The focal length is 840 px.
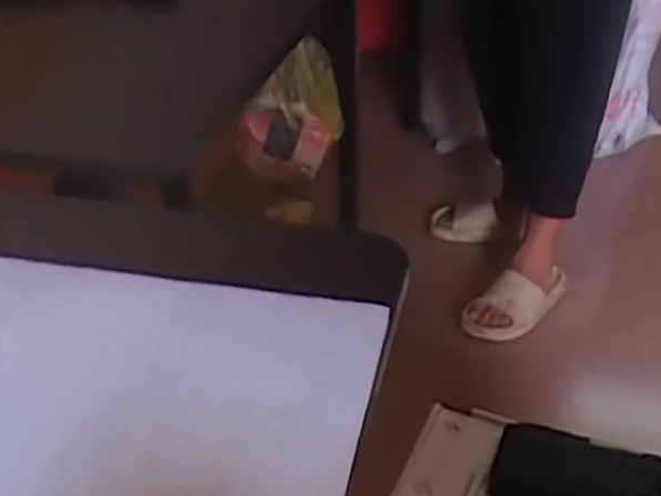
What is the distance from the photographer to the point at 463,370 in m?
1.68

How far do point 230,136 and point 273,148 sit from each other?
0.07m

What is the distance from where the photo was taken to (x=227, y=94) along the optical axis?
1.21 m

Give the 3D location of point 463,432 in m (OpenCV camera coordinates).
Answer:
(0.123, 0.171, 0.788)

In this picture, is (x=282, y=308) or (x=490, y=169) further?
(x=490, y=169)

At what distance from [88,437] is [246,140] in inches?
36.95

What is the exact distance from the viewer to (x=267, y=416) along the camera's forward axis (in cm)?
39.3

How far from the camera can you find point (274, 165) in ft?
4.33

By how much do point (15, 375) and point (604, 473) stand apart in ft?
1.68

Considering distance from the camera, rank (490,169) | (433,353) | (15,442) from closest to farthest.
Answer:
(15,442), (433,353), (490,169)

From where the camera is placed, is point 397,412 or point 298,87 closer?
point 397,412

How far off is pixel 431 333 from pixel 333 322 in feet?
3.92

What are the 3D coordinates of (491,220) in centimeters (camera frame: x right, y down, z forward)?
(33.3, -5.6, 176.1)

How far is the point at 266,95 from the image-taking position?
49.44 inches

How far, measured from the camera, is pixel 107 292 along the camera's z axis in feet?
1.53

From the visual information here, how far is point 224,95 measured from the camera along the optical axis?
1213 millimetres

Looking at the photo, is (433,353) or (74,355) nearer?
(74,355)

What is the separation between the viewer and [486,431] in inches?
31.04

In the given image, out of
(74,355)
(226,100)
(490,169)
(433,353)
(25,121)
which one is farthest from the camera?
(490,169)

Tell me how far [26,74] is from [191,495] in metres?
0.46

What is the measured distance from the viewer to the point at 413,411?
2.580 ft

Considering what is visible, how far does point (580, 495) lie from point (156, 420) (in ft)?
1.45

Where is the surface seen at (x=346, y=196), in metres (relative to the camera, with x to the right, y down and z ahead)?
(0.026, -0.084, 1.392)
